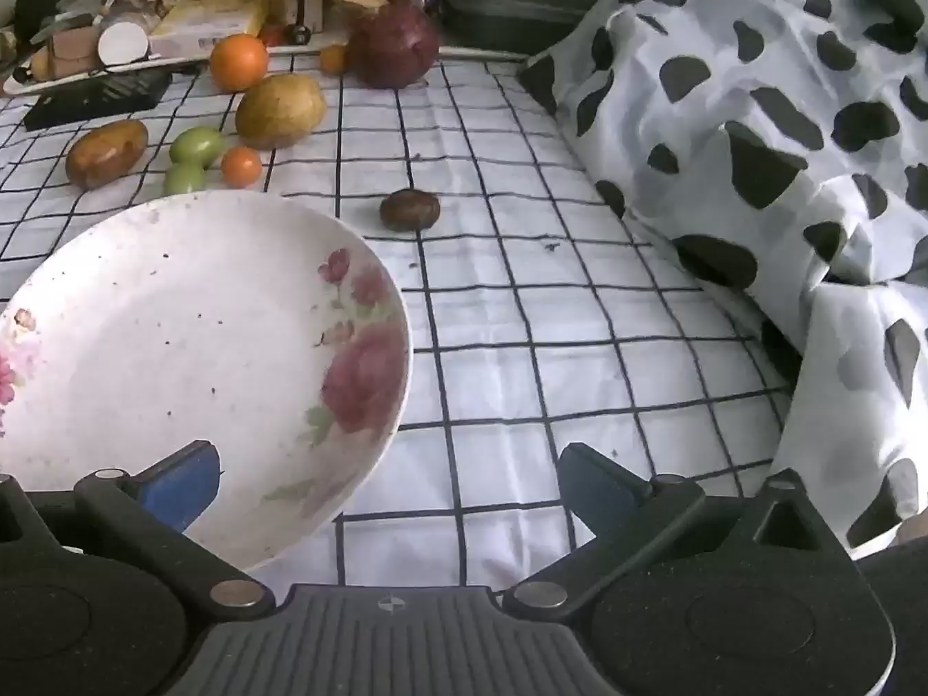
If the photo were a map with north at the top, would the small orange fruit at (x=237, y=63) be south of the small dark round fruit at (x=410, y=209)? Format: JSON
Answer:
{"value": "no"}
Listing the small orange fruit at (x=237, y=63) and the small dark round fruit at (x=410, y=209) by position from left to right, someone accidentally reversed the order. Which ended up last, the small orange fruit at (x=237, y=63) or the small dark round fruit at (x=410, y=209)? Format: JSON
Answer:
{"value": "the small orange fruit"}
Turn the picture a quarter turn clockwise: would the small dark round fruit at (x=410, y=209) be below or above the small orange fruit at (x=237, y=63)? Format: JSON
Answer:
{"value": "below"}
Reading the image line by line, starting at the top like a page of text, which of the small orange fruit at (x=237, y=63) or the small dark round fruit at (x=410, y=209) comes earlier? Format: JSON
Answer:
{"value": "the small orange fruit"}
